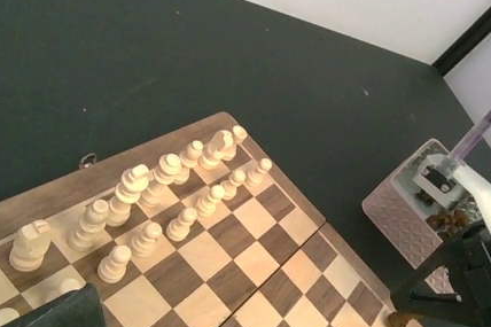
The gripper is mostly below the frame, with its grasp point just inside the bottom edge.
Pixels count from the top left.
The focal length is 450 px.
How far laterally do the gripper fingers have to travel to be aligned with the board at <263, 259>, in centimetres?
3.9 left

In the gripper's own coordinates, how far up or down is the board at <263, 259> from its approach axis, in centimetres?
14.8 down

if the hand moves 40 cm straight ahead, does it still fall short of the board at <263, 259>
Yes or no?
no

